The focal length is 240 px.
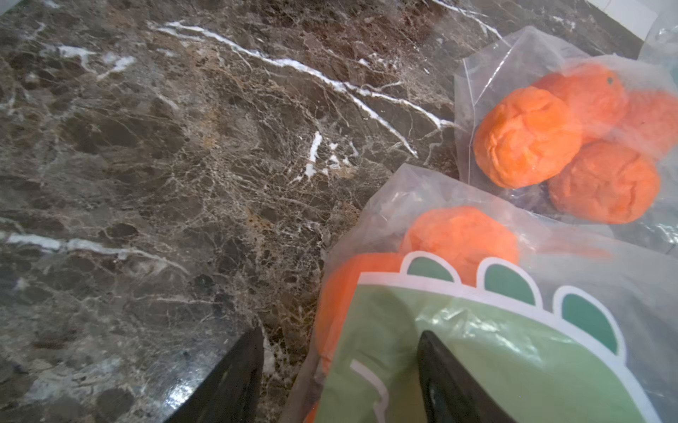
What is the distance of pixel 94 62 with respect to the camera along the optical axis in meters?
0.17

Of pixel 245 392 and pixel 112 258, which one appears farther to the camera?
pixel 112 258

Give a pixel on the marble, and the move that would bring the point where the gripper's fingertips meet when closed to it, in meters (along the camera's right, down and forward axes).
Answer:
[183,183], offset (-0.103, -0.068, 0.064)

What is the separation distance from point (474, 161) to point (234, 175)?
213 mm

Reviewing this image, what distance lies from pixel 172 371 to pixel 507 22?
47.3 cm

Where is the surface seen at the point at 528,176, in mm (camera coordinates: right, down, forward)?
(149, -25, 183)

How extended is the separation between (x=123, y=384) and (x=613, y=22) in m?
0.71

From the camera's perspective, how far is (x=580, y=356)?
0.08 m

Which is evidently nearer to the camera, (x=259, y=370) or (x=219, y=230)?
(x=259, y=370)

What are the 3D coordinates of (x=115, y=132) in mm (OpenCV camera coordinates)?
(-147, -49, 158)

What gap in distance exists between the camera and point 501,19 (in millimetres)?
303

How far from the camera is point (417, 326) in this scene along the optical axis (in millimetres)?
87

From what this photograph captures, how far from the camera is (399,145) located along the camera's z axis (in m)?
0.21

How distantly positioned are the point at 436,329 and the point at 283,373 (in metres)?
0.10

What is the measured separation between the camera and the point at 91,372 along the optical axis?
4.88 inches

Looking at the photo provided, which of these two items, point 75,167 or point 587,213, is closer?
point 75,167

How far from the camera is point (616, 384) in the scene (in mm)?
79

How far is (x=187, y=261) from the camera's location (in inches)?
5.81
